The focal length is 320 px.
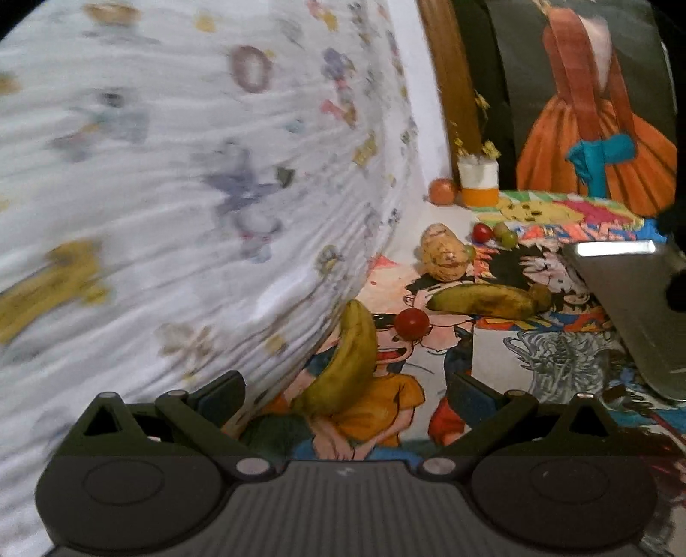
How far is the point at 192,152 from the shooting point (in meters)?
0.14

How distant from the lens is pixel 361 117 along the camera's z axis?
0.975 ft

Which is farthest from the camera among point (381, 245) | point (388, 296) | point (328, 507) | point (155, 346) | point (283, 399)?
point (381, 245)

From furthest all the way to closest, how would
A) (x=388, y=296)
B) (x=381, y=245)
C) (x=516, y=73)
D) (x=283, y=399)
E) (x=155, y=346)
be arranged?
(x=516, y=73) → (x=381, y=245) → (x=388, y=296) → (x=283, y=399) → (x=155, y=346)

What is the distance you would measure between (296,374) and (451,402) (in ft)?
0.48

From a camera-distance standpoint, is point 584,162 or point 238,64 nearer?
point 238,64

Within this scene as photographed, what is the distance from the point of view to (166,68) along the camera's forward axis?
10.8 centimetres

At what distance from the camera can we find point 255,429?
209 mm

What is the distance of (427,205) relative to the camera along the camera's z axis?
0.67 metres

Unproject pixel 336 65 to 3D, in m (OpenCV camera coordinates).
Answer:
(-0.008, -0.216, 0.243)

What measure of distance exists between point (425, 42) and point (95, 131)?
2.425ft

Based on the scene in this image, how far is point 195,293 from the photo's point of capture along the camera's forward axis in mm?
148

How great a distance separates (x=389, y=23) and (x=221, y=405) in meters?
0.62

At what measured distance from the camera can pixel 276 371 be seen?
213 mm

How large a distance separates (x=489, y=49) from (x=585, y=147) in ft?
1.31

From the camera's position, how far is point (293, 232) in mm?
213

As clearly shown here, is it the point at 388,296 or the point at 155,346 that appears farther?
the point at 388,296

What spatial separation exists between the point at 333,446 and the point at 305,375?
73 mm

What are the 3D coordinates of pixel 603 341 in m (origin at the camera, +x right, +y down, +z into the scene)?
(0.235, 0.042, 0.217)

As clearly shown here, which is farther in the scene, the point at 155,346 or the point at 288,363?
the point at 288,363

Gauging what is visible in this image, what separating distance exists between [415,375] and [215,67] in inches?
10.13

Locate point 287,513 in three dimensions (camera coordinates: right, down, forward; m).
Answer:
(-0.010, 0.038, 0.045)

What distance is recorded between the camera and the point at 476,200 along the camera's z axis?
59.3cm
